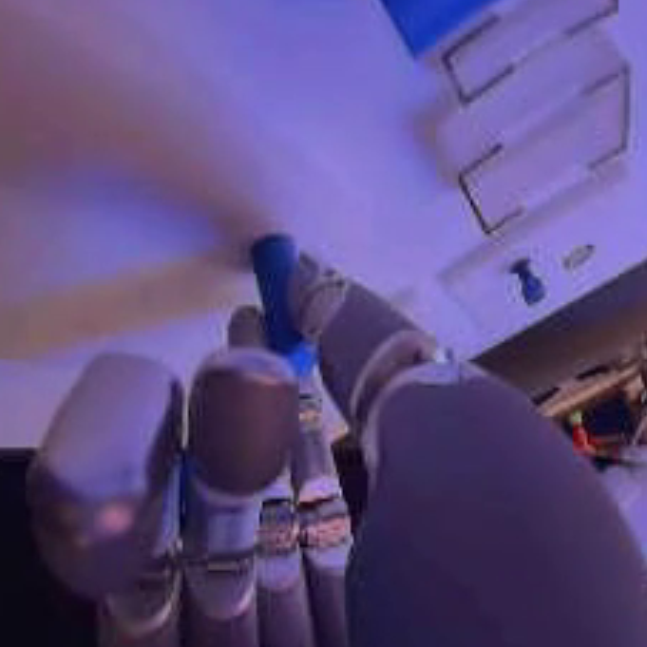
How far is pixel [491, 75] from where the picture was taken?
10.3 cm from the camera.

Tell me the distance from the viewpoint to pixel [557, 55].
Maybe 9.6 cm.

I want to know how far pixel [485, 260] is from the camera.
I'd estimate 19.5 cm.

I want to know how far pixel [500, 146] is from the camera.
11.8 cm from the camera.

Please estimate how far pixel [491, 75] lies from pixel [614, 195].
That's roughly 13.5 cm.

Looking at this photo, what's the depth of pixel [628, 249]?
Roughly 24.1 cm from the viewpoint.

